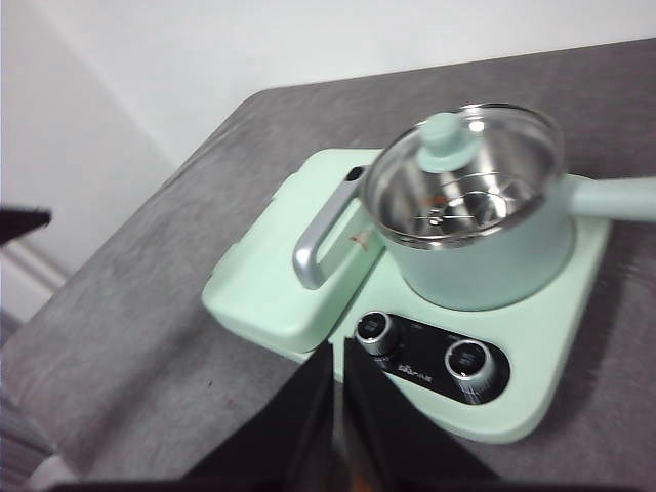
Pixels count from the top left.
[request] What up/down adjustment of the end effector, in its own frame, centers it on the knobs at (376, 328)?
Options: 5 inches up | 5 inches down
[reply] 5 inches down
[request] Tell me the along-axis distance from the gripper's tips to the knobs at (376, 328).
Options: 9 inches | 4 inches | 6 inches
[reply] 9 inches
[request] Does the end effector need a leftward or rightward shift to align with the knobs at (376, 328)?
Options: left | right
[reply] right
